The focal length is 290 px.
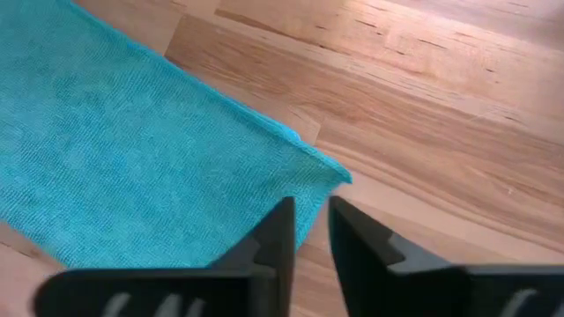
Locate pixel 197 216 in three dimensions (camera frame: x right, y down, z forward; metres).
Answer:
(-0.057, 0.036, 0.179)

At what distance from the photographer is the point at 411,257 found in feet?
0.203

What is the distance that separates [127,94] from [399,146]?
0.184 metres

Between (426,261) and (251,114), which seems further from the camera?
(251,114)

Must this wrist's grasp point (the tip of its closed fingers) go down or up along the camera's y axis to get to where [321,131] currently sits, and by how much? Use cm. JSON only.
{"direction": "up", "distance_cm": 3.6}

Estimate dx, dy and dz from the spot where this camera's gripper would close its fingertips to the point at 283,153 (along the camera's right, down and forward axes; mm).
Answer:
(-14, -22, 72)

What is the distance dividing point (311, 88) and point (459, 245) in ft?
0.436

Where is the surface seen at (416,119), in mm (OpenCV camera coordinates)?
(82, -25, 182)

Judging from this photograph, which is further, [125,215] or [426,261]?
[125,215]

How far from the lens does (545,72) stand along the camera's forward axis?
7.14 inches

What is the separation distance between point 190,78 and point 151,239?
0.108 m

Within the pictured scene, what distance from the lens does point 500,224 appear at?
0.171m

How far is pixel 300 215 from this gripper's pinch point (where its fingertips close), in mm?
68

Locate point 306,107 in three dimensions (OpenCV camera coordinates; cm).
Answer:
(1.2, -3.3, 18.7)

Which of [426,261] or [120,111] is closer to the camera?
[426,261]

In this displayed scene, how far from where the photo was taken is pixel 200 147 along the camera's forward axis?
7.28 inches

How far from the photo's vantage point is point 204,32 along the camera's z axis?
0.197 metres

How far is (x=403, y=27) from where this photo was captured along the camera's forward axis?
7.50 inches

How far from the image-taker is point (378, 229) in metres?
0.077

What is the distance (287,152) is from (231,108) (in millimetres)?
47

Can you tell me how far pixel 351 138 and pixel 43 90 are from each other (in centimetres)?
21.5

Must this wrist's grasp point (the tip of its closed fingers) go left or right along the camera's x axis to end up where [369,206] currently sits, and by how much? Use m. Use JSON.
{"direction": "right", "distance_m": 0.040}

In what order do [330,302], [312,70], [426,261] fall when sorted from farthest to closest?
[312,70], [330,302], [426,261]

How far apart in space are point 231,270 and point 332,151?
0.151 m

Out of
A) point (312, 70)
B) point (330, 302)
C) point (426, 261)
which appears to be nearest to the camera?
point (426, 261)

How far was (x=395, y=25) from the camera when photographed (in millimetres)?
191

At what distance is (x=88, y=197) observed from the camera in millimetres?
185
